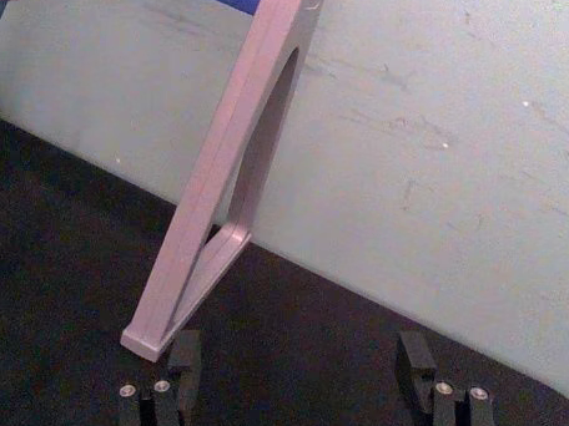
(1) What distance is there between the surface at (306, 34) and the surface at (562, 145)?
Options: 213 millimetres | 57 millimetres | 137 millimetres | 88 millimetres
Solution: 213 millimetres
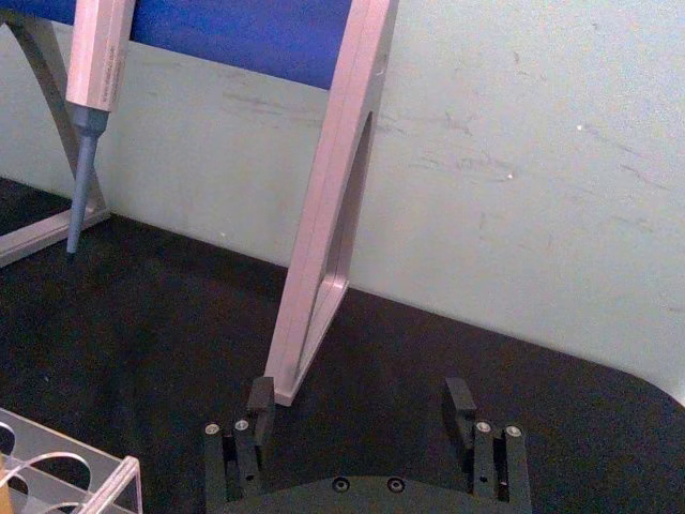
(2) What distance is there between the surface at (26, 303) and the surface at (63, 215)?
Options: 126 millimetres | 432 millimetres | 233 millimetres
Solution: 126 millimetres
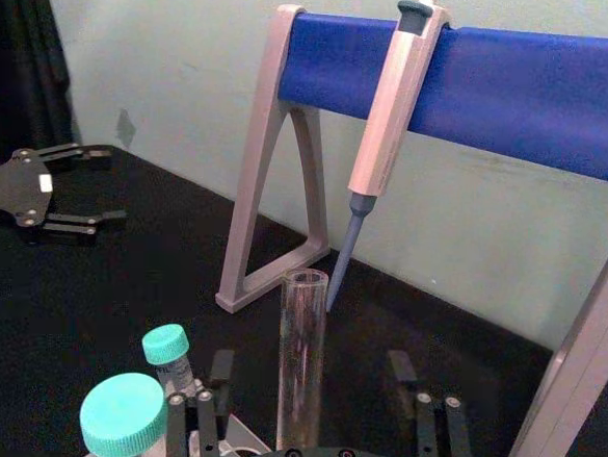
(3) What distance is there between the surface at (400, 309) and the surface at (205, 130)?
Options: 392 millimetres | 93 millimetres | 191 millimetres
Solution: 392 millimetres
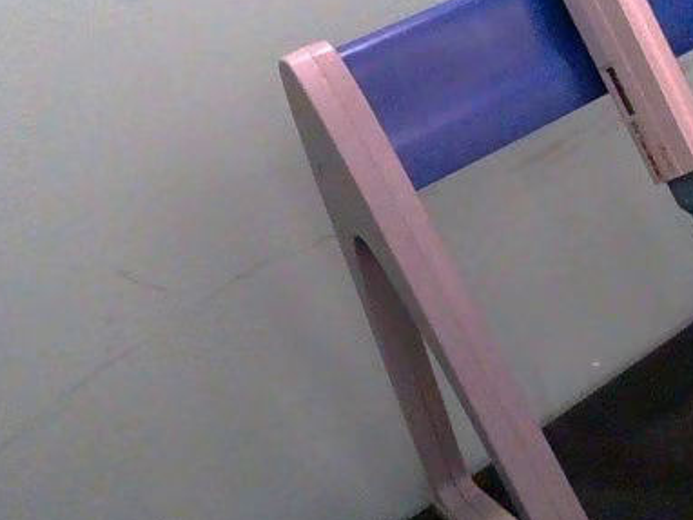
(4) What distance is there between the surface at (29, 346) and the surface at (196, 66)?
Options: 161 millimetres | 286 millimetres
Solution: 161 millimetres
